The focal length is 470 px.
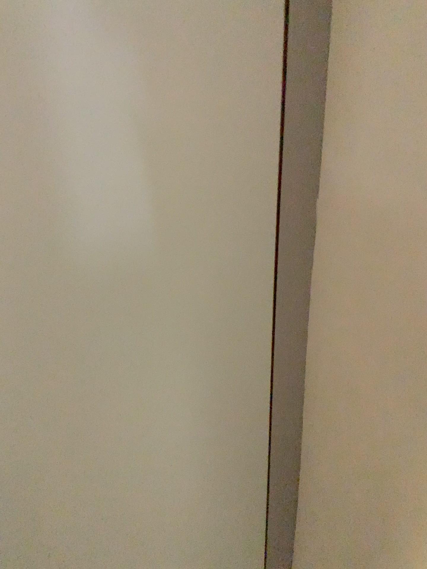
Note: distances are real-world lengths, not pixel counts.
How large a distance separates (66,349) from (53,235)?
141 millimetres

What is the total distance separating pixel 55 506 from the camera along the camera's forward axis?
65 cm

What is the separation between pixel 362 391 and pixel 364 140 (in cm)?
25

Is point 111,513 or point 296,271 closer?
point 296,271

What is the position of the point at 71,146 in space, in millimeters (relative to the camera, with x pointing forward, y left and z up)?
(470, 140, 131)

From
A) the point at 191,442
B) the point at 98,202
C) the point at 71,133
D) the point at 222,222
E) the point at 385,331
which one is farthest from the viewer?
the point at 191,442

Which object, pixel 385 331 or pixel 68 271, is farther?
pixel 68 271

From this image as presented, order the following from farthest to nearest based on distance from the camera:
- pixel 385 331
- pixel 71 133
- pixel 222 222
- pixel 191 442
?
pixel 191 442 > pixel 222 222 > pixel 71 133 > pixel 385 331

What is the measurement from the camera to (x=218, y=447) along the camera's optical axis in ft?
2.24

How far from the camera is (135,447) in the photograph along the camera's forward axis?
643 mm

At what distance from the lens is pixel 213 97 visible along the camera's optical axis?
1.58 feet

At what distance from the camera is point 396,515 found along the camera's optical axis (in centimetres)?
43

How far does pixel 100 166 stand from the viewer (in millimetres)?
484

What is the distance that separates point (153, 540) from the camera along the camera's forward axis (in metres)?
0.73

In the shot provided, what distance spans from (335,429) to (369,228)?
10.1 inches

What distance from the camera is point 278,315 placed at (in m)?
0.61

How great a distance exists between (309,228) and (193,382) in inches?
9.8

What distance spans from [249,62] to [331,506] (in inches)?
20.9

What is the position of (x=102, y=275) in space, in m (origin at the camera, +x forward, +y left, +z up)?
(0.53, 0.12, 0.00)

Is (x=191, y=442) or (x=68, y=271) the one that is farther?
(x=191, y=442)

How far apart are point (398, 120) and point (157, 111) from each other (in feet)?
0.75

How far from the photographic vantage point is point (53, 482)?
633 millimetres

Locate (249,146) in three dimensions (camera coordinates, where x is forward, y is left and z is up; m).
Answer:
(0.51, -0.04, 0.14)
